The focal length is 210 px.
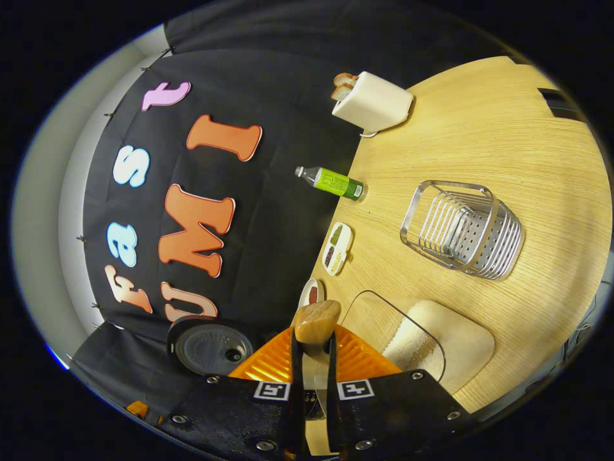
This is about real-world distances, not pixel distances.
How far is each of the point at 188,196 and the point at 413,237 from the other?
78.5 cm

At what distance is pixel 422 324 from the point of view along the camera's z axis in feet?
0.705

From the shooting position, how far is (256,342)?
0.420m

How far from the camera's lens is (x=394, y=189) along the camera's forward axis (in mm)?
421

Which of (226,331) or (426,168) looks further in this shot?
(226,331)

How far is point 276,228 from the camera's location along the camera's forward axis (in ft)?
2.631

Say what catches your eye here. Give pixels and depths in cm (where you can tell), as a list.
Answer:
- wire chopstick holder (462,230)
- clear rice container (412,340)
- green bottle (332,182): 52.3 cm
- wooden spoon (316,323): 10.3 cm
- toaster (372,101): 34.9 cm
- counter (476,128)

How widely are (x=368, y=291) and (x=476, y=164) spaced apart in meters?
0.355

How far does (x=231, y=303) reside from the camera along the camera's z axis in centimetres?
86.8

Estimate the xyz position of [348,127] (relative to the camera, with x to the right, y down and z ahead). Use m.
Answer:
(0.169, -0.479, 0.727)

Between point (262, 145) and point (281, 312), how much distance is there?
2.803ft

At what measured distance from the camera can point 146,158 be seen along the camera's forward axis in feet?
2.061

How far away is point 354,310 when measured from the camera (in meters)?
0.442

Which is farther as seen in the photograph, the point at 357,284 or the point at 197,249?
the point at 197,249

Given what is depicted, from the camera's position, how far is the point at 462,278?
0.193 m

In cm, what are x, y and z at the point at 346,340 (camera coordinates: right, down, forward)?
(2.4, 7.6, 10.7)

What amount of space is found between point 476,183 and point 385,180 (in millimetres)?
278

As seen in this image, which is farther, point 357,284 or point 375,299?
point 357,284
